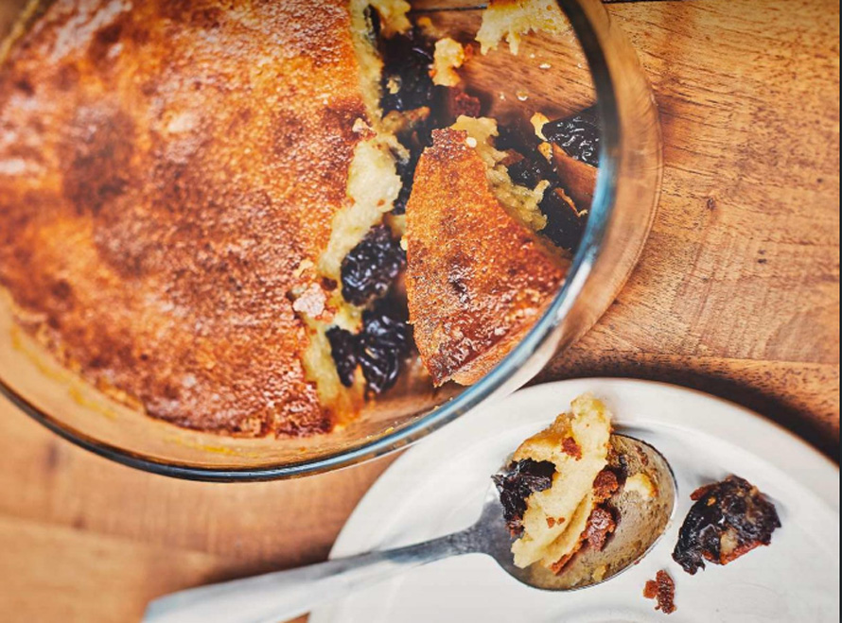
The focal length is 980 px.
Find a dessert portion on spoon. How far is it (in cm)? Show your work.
Location: (573, 491)
Edges: (528, 566), (609, 413)
Size in the image = √((609 - 528)² + (566 - 413)²) = 173 px
Real size ≈ 5.7 cm
Depth = focal length · real size / size in the image = 980 · 5.7 / 173 = 32.3 cm
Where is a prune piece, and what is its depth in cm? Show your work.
Location: (725, 524)
Edges: (673, 559), (764, 497)
Size in the image = √((764 - 673)² + (559 - 497)²) = 110 px
Real size ≈ 3.5 cm
Depth = focal length · real size / size in the image = 980 · 3.5 / 110 = 31.2 cm
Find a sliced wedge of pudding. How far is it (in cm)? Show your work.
Location: (474, 254)
Edges: (472, 118), (474, 381)
Size in the image = √((474 - 472)² + (381 - 118)²) = 263 px
Real size ≈ 8.1 cm
Depth = focal length · real size / size in the image = 980 · 8.1 / 263 = 30.2 cm
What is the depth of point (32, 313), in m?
0.34
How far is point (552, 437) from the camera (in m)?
0.33
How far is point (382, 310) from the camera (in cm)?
32.6
